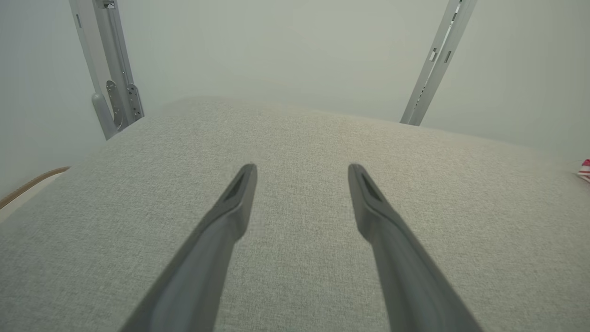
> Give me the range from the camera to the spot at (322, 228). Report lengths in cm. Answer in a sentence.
The spot at (322, 228) has a depth from the camera of 23 cm.
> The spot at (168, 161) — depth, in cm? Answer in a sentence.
From the lens, the spot at (168, 161) is about 28 cm away.
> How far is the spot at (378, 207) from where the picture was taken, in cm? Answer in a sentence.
Measured from the camera, the spot at (378, 207) is 8 cm away.
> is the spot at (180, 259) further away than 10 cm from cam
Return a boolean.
False
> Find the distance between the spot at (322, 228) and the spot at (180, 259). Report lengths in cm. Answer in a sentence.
The vector from the spot at (322, 228) to the spot at (180, 259) has a length of 18 cm.
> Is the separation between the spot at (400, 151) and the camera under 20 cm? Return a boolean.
False
